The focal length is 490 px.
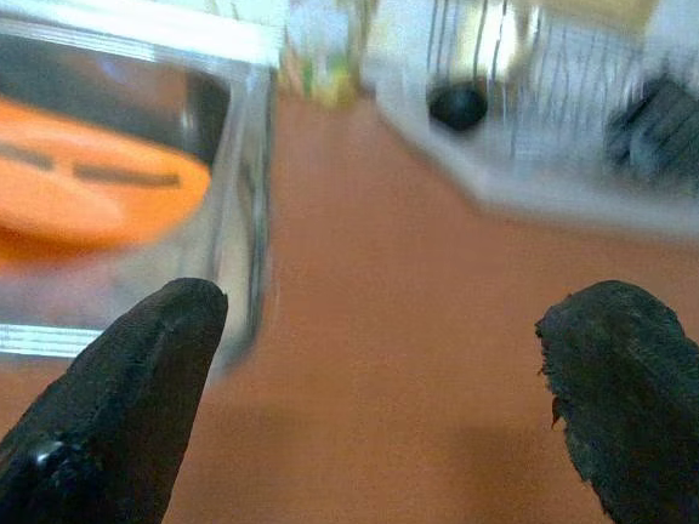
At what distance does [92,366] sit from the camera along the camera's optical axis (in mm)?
67

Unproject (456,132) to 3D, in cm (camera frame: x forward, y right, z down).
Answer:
(37.8, 8.4, -10.1)

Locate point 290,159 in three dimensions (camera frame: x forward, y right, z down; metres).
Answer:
(0.344, -0.042, -0.073)

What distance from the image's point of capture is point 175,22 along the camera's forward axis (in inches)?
20.96

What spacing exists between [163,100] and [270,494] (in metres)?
0.448

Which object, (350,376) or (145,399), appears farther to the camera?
(350,376)

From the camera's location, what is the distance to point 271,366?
174 mm

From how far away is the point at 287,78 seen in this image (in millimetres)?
477

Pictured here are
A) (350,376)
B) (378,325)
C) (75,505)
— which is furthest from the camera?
(378,325)

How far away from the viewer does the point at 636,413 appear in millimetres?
72

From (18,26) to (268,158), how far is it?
336mm

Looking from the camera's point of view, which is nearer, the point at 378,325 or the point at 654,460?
the point at 654,460

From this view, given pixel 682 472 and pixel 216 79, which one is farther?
pixel 216 79

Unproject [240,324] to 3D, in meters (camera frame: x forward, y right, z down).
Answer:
(0.187, -0.042, 0.024)

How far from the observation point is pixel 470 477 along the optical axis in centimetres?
15.4

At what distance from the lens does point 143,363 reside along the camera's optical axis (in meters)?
0.070

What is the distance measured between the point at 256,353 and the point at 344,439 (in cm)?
4.5

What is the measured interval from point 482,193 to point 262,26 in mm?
372

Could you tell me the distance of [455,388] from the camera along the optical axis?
0.602 ft

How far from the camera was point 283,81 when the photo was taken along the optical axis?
480mm

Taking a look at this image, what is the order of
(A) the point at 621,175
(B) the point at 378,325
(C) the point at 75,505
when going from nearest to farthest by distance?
(C) the point at 75,505, (B) the point at 378,325, (A) the point at 621,175

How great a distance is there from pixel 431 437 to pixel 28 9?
58.3 cm

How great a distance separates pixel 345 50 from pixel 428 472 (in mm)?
396
